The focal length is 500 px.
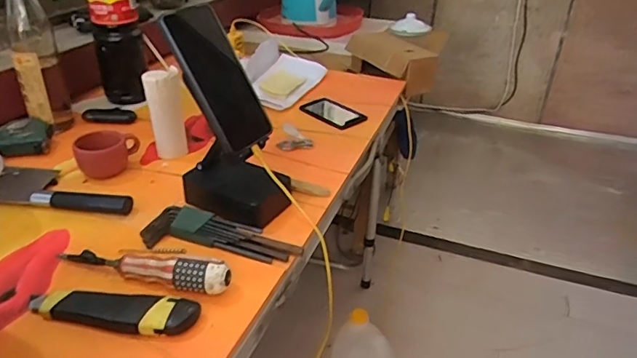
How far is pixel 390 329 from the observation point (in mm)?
1202

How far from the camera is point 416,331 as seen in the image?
1230mm

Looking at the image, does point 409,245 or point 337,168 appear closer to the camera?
point 337,168

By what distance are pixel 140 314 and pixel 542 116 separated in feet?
6.524

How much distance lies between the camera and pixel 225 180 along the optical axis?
0.609 metres

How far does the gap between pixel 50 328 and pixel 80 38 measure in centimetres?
63.4

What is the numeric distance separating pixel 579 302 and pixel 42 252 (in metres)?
1.163

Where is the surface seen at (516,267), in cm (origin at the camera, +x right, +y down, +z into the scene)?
(52.4, 23.3, 131.6)

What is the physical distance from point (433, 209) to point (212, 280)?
1133 millimetres

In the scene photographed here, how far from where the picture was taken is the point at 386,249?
4.531 feet

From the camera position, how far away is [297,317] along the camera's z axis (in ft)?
3.077

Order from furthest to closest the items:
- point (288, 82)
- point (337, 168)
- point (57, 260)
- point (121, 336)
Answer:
1. point (288, 82)
2. point (337, 168)
3. point (57, 260)
4. point (121, 336)

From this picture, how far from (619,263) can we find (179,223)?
1.369 m

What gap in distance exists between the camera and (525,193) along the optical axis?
1.615m

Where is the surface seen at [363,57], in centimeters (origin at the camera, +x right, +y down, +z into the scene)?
(9.7, -26.3, 108.3)

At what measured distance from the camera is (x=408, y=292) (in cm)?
129.6

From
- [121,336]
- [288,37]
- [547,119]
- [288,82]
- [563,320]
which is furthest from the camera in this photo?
[547,119]

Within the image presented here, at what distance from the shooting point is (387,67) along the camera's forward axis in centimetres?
105.8

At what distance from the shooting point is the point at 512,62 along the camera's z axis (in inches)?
73.45

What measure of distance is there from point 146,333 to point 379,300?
900 millimetres

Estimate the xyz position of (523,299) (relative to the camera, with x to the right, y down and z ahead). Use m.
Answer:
(0.521, 0.305, 1.264)

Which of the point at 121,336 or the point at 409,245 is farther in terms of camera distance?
the point at 409,245

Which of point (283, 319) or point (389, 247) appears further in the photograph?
point (389, 247)
